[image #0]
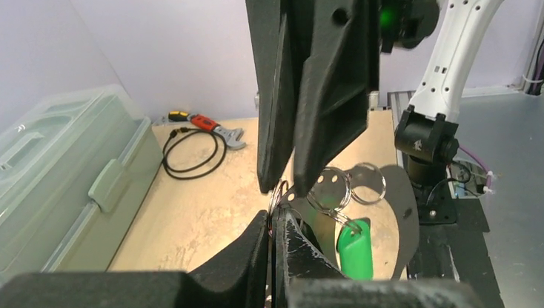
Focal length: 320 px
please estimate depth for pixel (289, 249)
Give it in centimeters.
Close to 9.5 centimetres.
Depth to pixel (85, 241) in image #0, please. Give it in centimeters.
I'd estimate 53.2 centimetres.
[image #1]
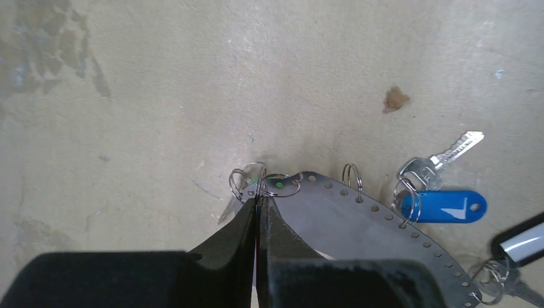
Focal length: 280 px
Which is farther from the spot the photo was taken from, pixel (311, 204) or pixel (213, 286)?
I'd go with pixel (311, 204).
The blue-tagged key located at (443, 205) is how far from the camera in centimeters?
About 17.3 centimetres from the camera.
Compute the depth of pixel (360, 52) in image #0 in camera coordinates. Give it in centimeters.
Its depth is about 15.5 centimetres.
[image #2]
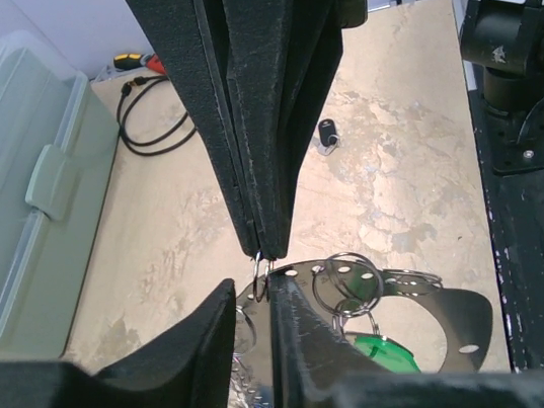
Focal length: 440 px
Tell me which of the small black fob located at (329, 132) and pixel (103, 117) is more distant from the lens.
Pixel (103, 117) sits farther back.
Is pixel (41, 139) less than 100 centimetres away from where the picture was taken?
Yes
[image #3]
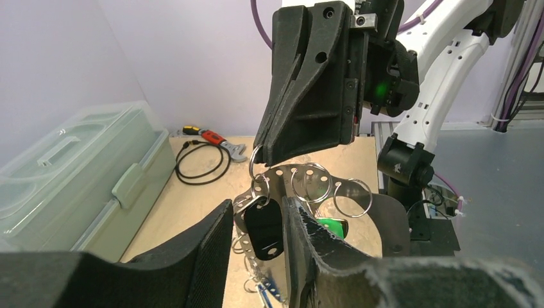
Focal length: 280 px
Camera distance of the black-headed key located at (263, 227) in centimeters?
The camera is 15.0 centimetres from the black-headed key located at (263, 227).
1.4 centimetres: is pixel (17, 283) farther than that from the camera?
Yes
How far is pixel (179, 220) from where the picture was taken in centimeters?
It's 62.8 centimetres away.
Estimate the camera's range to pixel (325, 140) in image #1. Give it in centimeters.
Pixel (325, 140) in image #1 sits about 18.6 centimetres away.
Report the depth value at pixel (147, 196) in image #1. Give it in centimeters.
Estimated at 23.2 centimetres.
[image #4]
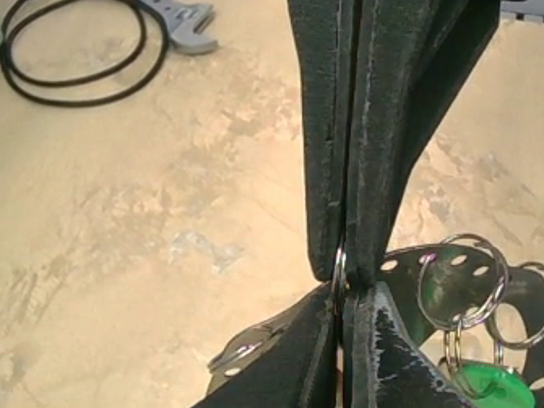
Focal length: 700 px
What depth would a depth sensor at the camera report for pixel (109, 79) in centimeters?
That's 69.0 centimetres.
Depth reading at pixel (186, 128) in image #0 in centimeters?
Maybe 88.4 centimetres.
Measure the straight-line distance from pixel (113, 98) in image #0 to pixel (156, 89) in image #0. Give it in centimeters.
roughly 27.4 centimetres
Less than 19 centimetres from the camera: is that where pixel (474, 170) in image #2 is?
No
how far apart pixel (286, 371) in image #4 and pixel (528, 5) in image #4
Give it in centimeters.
Just about 73.4 centimetres.
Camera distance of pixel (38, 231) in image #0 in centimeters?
Roughly 47.9 centimetres from the viewpoint.
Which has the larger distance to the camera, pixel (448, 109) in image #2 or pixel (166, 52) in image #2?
That's pixel (448, 109) in image #2.
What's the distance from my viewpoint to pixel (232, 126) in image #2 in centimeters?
It's 11.2 centimetres away.
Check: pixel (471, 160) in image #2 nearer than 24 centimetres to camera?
No
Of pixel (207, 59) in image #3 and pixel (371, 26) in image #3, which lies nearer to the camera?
Pixel (371, 26) in image #3 is the nearer one.
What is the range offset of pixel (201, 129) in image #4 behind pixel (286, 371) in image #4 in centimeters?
Close to 53.4 centimetres.
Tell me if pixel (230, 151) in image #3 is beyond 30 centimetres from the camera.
Yes
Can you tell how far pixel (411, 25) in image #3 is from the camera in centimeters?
Estimated at 35.4 centimetres.
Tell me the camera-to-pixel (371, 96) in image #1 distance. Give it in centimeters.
Depth: 17.3 centimetres.
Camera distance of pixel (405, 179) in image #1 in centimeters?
Somewhere near 17.7 centimetres.
